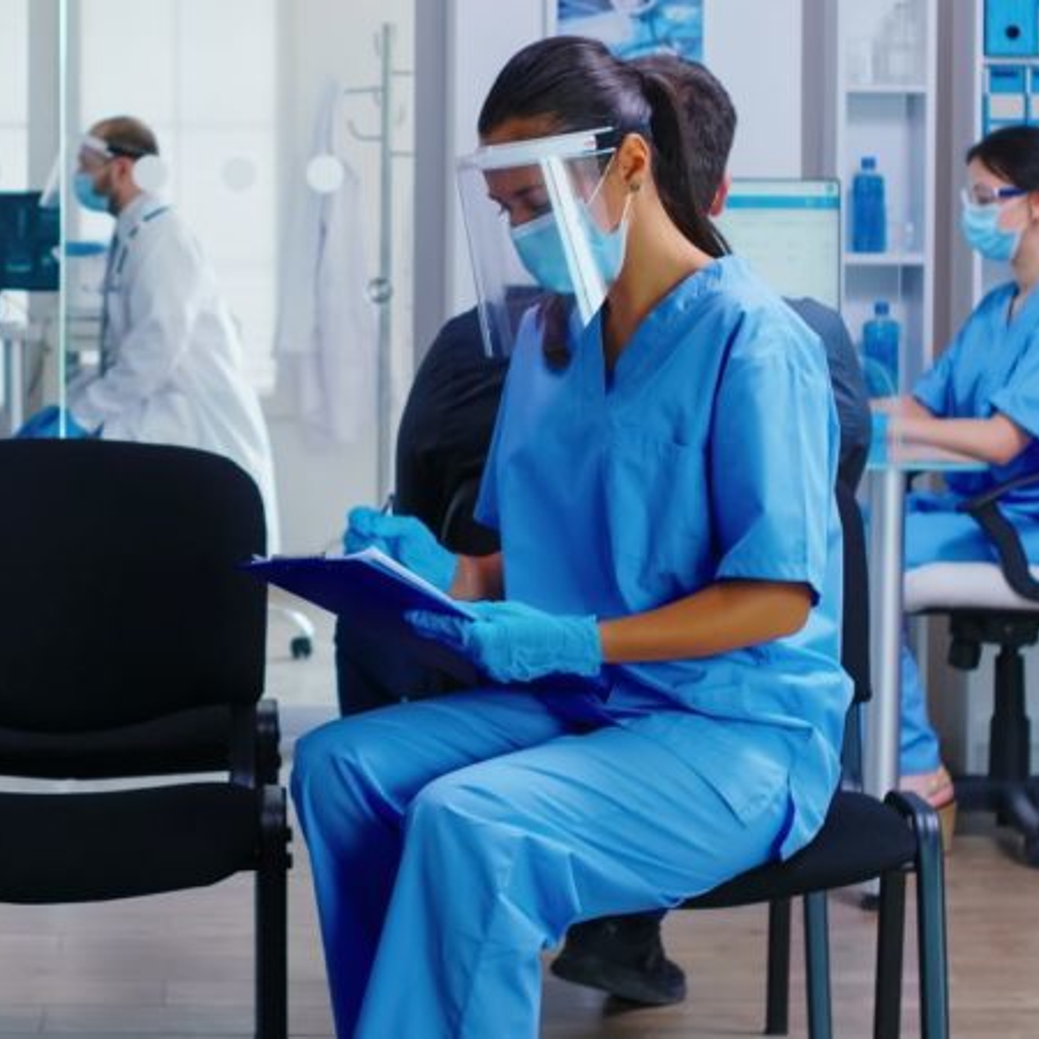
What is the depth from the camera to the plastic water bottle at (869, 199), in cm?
567.6
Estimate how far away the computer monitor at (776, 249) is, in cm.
451.2
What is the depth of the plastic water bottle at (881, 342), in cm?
572.7
